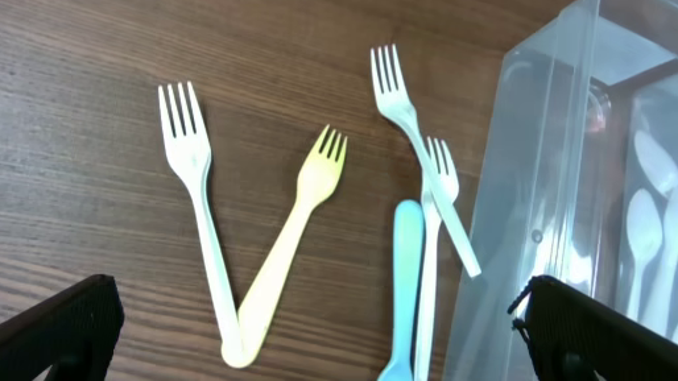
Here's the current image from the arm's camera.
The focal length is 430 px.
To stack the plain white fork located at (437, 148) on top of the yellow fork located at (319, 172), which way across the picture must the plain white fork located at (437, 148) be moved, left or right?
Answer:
Left
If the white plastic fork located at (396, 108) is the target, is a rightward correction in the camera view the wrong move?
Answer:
No
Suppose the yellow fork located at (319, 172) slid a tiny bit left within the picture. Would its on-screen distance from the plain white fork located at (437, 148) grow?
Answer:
Yes
